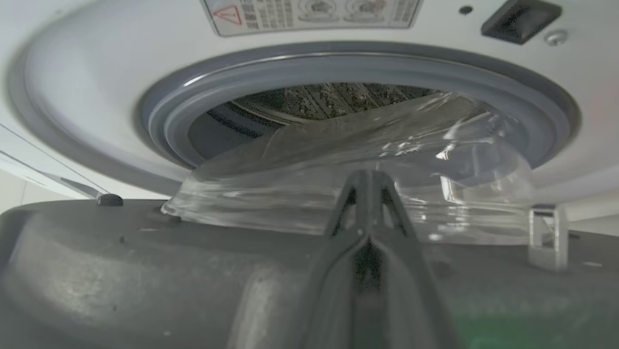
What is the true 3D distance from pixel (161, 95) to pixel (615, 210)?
53.6 centimeters
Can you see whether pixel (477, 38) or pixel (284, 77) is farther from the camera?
pixel (284, 77)
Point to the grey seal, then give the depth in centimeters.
(352, 65), 17.7 centimeters
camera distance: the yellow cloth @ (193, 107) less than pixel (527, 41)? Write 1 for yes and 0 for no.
can't see any yellow cloth
